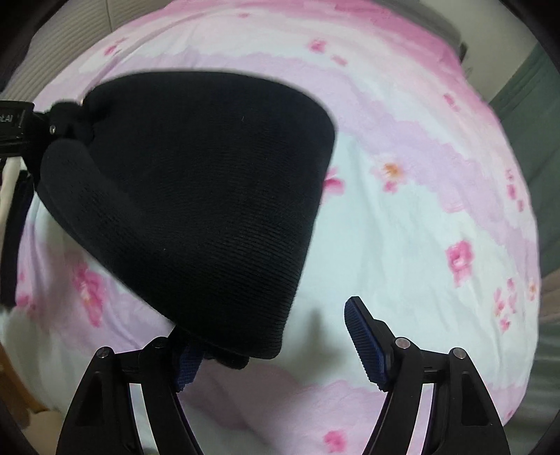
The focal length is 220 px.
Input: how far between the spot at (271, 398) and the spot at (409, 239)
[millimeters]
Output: It's about 226 millimeters.
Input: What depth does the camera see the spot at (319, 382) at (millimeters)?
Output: That's 172 millimeters.
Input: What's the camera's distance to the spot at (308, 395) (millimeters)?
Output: It's roughly 168 millimeters from the lens.
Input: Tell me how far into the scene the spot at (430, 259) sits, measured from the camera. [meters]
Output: The camera is 0.224 meters from the spot at (430, 259).
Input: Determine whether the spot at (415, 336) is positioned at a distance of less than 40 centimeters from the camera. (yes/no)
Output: Yes.
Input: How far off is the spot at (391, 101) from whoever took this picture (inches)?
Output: About 11.0 inches from the camera.
